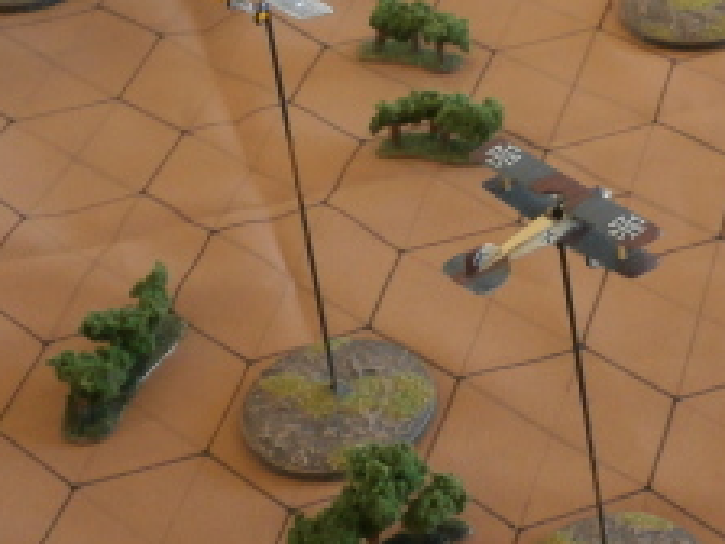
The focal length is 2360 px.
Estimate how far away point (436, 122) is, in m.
0.878
